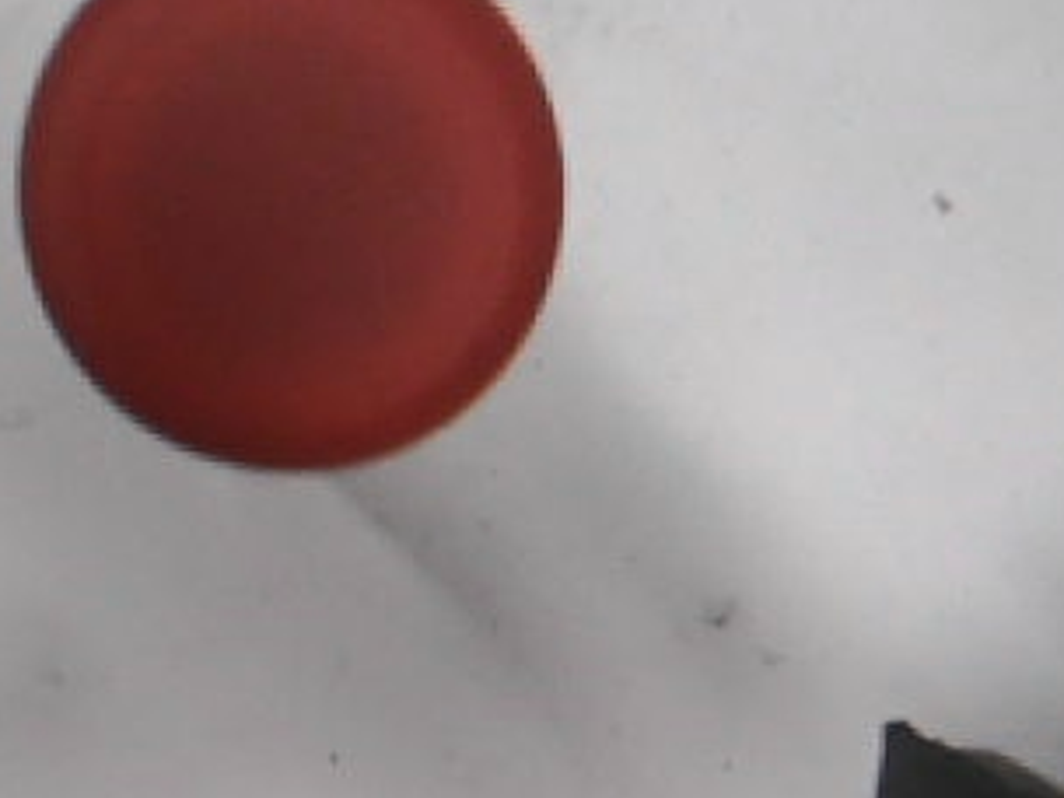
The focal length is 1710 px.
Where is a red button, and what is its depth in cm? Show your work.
Pixel: (288, 166)
Opposite edges: (22, 187), (561, 187)
Apparent span = 561 - 22 = 539 px
Real span ≈ 3.8 cm
Depth = focal length · real span / apparent span = 1710 · 3.8 / 539 = 12.1 cm
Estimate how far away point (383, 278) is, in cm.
12.3
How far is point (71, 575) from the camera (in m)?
0.201
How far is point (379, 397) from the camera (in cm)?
12.4
